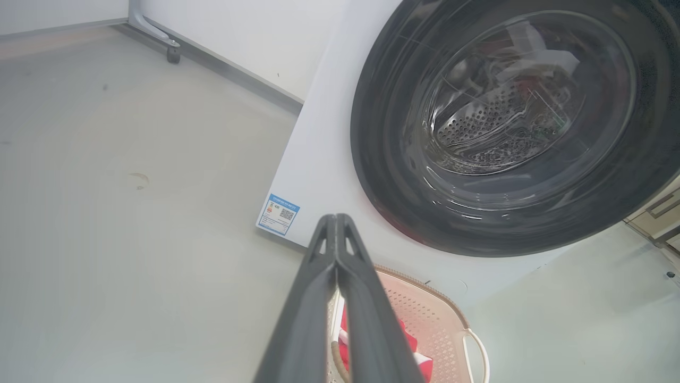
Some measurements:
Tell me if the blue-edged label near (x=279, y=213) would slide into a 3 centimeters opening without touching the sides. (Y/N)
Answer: N.
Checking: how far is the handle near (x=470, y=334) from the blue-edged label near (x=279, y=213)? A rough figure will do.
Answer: About 47 centimeters.
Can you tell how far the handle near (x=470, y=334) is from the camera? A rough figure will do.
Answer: About 51 centimeters.
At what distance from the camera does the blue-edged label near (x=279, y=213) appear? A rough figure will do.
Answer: About 58 centimeters.
